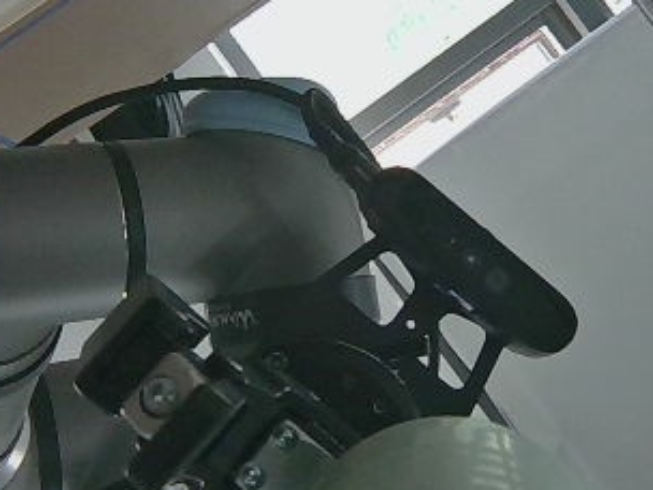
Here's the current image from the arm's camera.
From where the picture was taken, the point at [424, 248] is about 34 centimeters away.
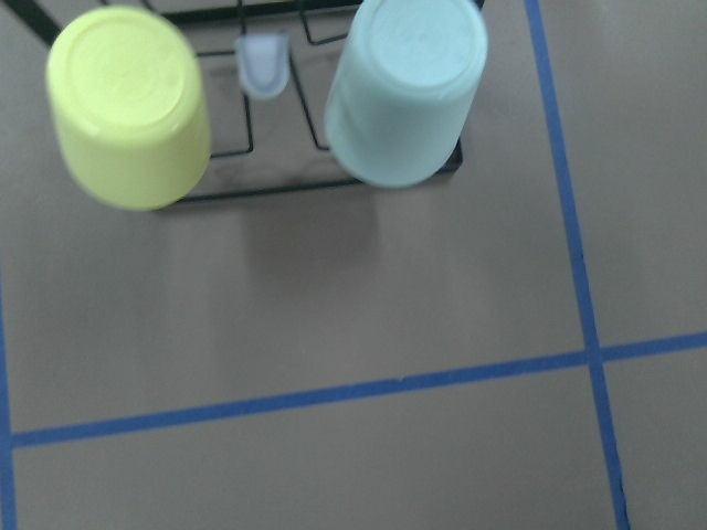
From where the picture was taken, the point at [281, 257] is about 36 centimeters away.
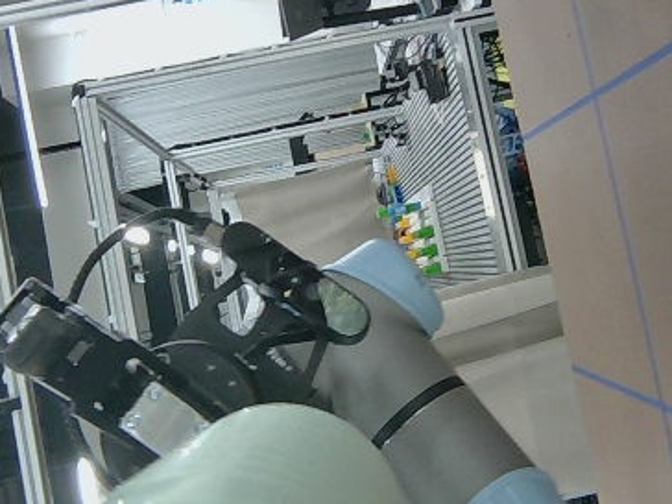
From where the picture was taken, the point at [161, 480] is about 13 centimeters away.
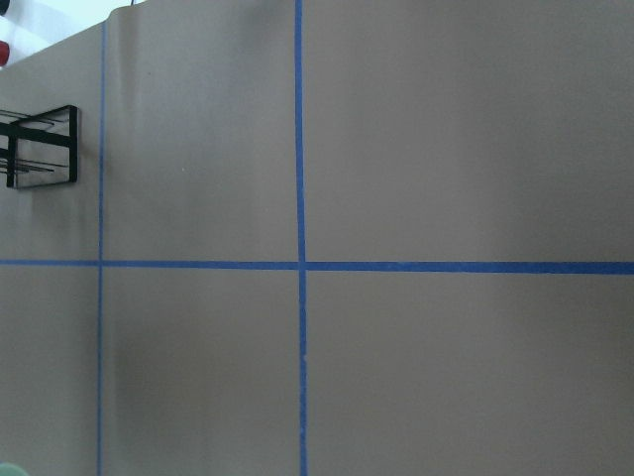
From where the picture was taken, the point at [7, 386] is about 91 centimeters away.
